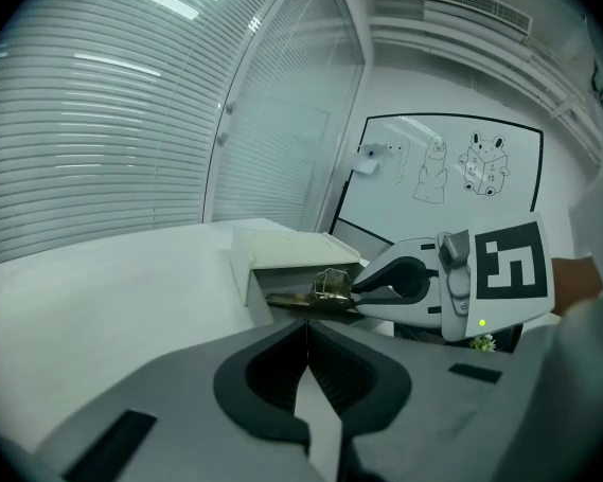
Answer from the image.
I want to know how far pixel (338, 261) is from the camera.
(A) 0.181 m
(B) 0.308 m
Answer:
B
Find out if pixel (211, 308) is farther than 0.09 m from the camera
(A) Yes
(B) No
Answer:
A
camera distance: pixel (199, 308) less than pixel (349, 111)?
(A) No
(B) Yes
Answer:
B
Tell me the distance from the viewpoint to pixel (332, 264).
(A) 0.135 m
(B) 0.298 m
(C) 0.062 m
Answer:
B
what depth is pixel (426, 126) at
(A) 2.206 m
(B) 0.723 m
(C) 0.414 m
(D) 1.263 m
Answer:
B
